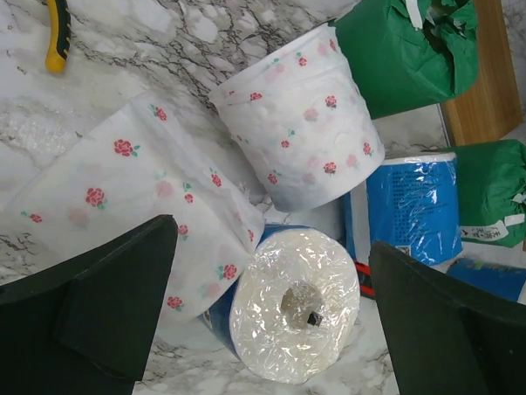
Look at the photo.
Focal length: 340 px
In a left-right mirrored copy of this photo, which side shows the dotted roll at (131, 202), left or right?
Right.

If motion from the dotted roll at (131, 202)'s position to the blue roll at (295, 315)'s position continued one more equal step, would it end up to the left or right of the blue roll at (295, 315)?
Right.

